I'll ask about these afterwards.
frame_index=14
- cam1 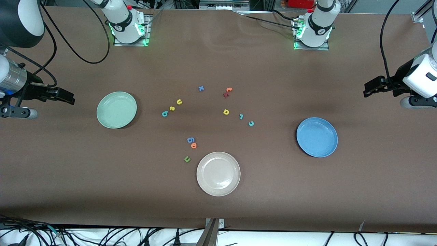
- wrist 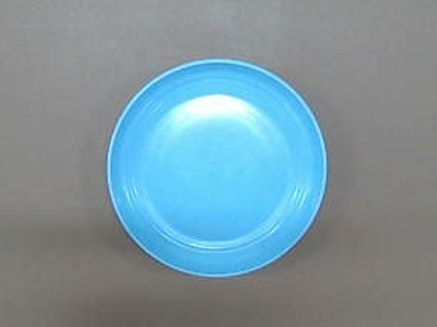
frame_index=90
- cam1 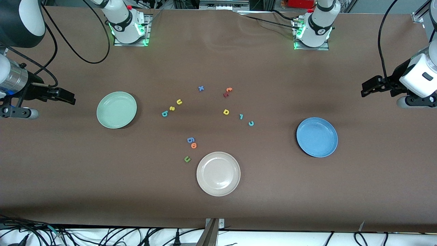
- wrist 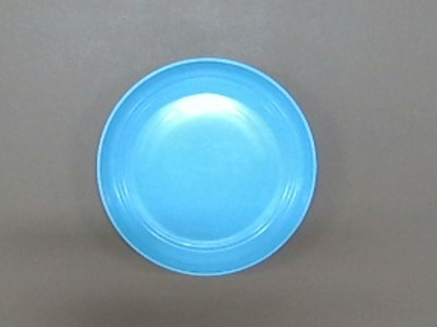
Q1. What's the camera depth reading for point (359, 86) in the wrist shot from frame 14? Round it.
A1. 0.56 metres.

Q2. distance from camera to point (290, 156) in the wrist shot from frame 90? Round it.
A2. 0.55 metres.

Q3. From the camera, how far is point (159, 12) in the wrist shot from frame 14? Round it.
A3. 0.54 metres.

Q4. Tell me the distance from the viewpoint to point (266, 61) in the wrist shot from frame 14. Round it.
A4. 0.55 metres.

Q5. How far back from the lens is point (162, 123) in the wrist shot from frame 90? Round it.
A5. 0.54 metres.

